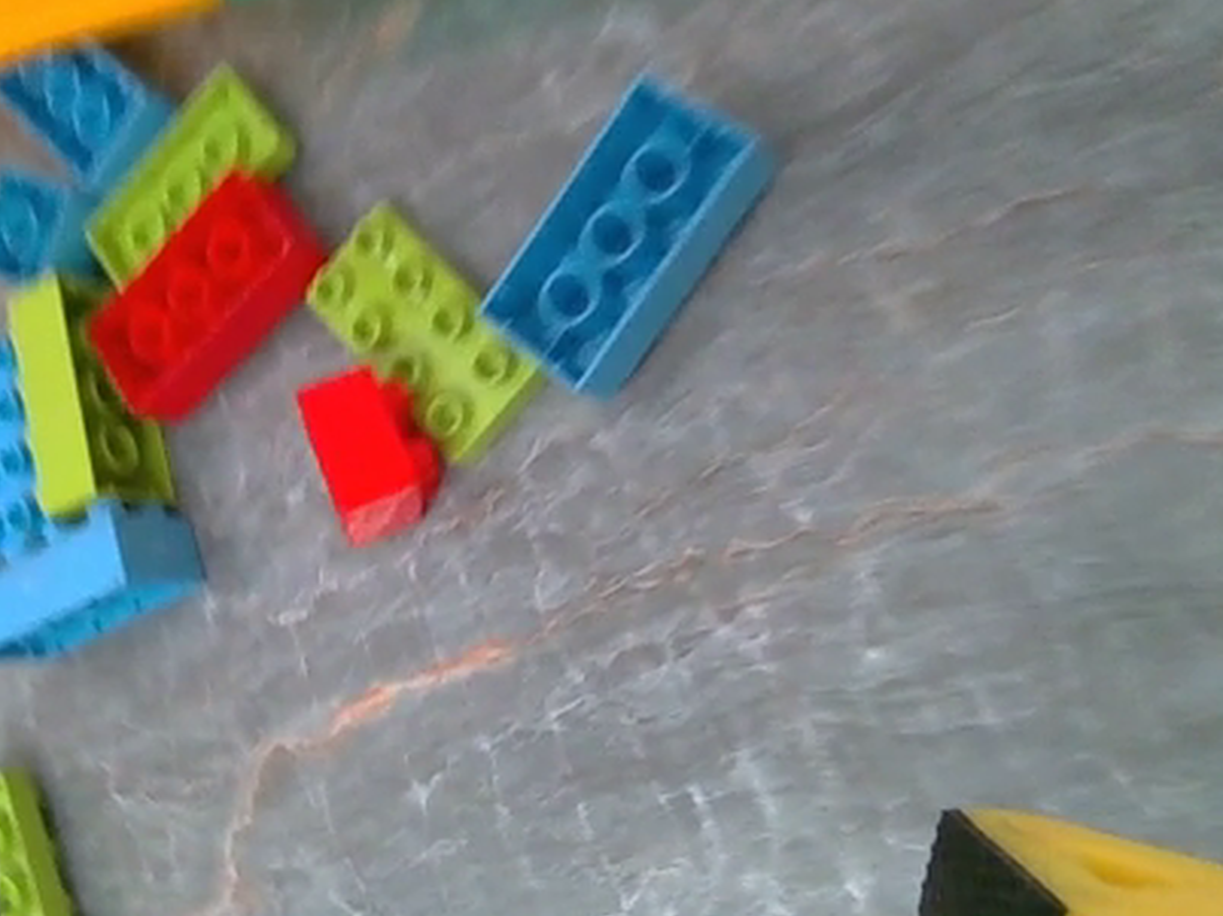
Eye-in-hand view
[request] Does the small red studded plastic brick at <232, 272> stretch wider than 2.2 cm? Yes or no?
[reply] yes
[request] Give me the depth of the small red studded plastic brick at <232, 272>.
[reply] 30.6 cm
